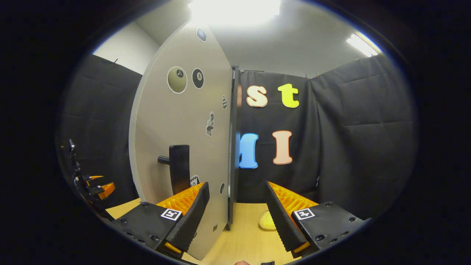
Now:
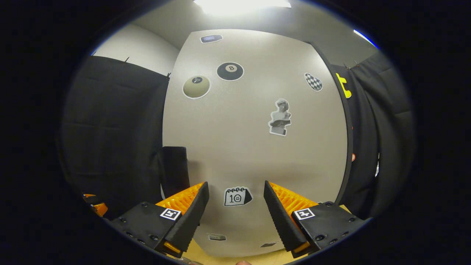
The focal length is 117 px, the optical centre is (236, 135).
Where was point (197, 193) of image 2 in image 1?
on the gripper
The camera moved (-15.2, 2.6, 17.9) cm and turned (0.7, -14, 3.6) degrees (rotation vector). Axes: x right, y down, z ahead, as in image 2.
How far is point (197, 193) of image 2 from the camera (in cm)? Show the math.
In image 1: it moves with the camera, so can't triangulate
Estimated depth ≈ 11.2 cm
